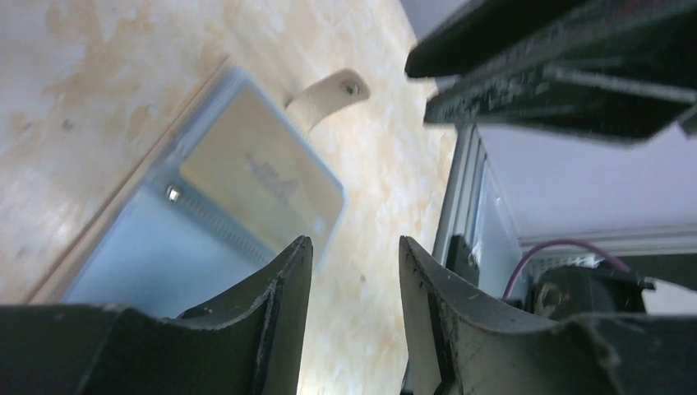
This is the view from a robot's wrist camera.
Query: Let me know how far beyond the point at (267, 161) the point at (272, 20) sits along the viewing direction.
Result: 3.9 cm
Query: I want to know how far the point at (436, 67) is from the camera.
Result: 12.5 cm
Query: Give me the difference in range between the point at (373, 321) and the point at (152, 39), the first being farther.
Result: 10.3 cm
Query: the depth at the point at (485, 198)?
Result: 51.4 cm
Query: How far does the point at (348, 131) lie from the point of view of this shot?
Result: 25.8 cm
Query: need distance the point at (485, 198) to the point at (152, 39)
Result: 46.4 cm
